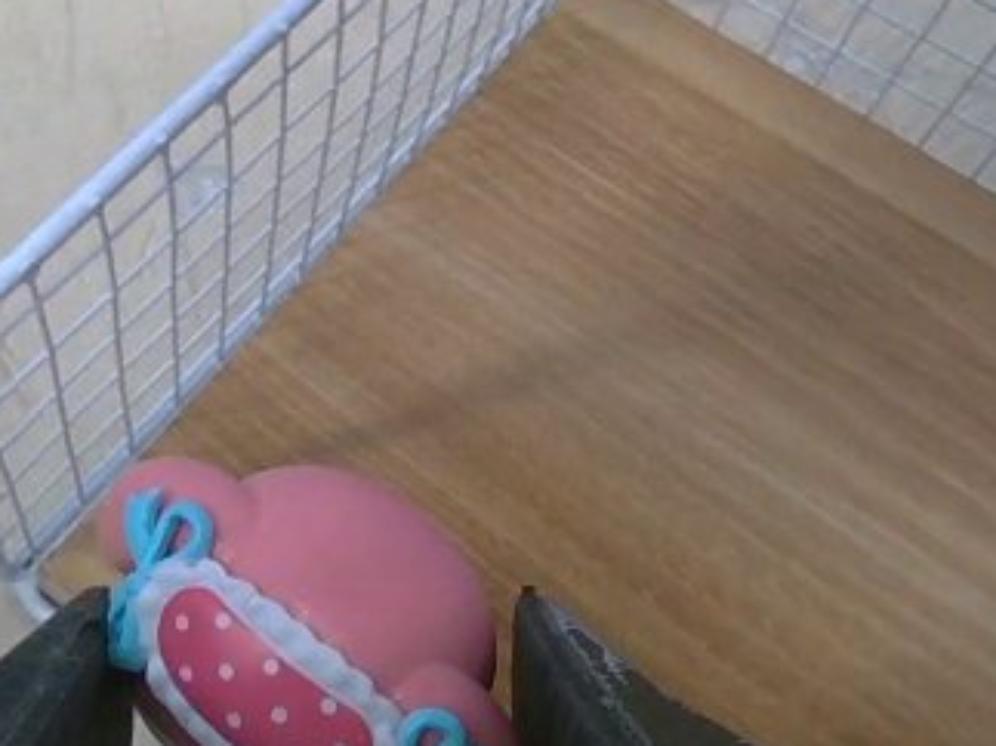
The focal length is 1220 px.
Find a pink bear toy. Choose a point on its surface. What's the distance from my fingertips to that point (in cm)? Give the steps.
Where the fingertips would meet: pixel (324, 624), depth: about 14.9 cm
Pink bear toy: pixel (300, 621), depth: about 11.7 cm
Ahead = object depth - fingertip depth = 11.7 - 14.9 = -3.2 cm
Right of the fingertips: about -0.2 cm
Down from the fingertips: about -0.4 cm
Straight-line distance = sqrt(ahead^2 + right^2 + down^2) = sqrt((-3.2)^2 + (-0.2)^2 + (-0.4)^2) = 3.2 cm
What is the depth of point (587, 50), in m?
0.267
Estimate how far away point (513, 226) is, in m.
0.245
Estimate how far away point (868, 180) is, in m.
0.258
